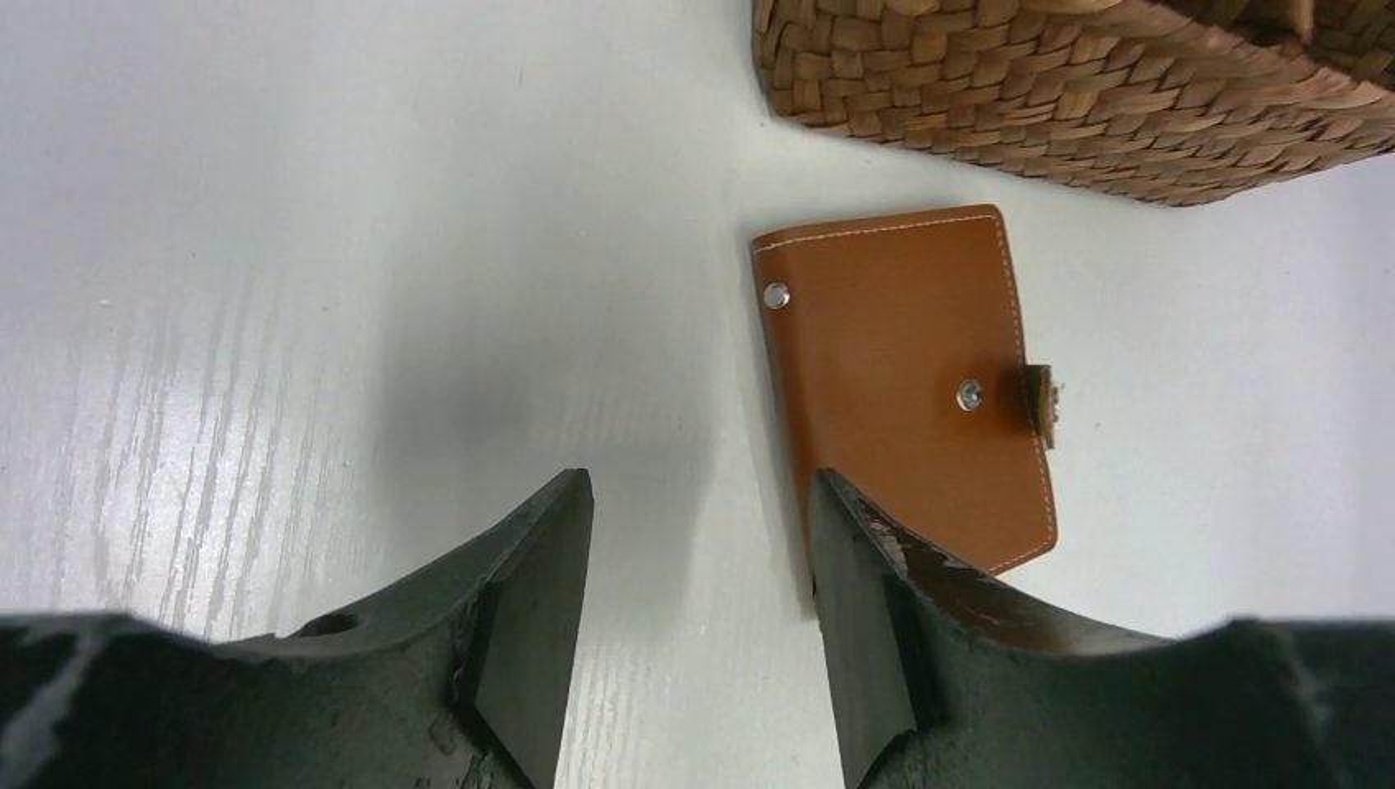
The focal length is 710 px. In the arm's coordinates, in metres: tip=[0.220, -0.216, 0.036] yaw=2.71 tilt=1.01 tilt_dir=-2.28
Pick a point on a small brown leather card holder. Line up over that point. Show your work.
Small brown leather card holder: pixel (912, 396)
Spot straight below the gripper: (655, 479)
Offset right in the picture: about 0.066 m
Offset up in the picture: about 0.021 m
Picture right, in the arm's axes = (cos(yaw), sin(yaw)) = (cos(2.71), sin(2.71)) = (-0.908, 0.418)
Picture up, in the arm's axes = (-sin(yaw), cos(yaw)) = (-0.418, -0.908)
Move = offset right * picture right + offset up * picture up = 0.066 * (-0.908, 0.418) + 0.021 * (-0.418, -0.908) = (-0.069, 0.009) m
New position = tip + move = (0.220, -0.216) + (-0.069, 0.009) = (0.151, -0.207) m
Distance to move = sqrt((-0.069)^2 + 0.009^2) = 0.070 m
Lined up to begin with (within 0.02 m)? 0.070 >= 0.02, so no
